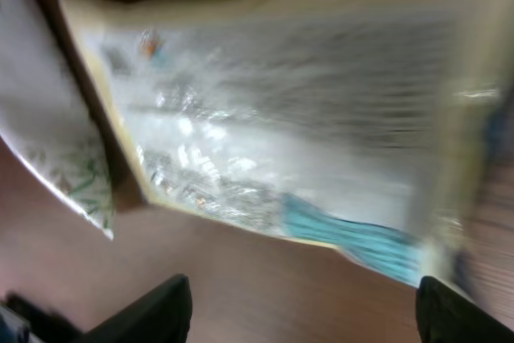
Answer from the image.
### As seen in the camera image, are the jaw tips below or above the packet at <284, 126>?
below

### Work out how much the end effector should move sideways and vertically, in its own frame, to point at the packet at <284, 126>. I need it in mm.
left: 9 mm, up: 26 mm

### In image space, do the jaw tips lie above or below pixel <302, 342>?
above

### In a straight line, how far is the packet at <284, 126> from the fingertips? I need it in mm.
90 mm

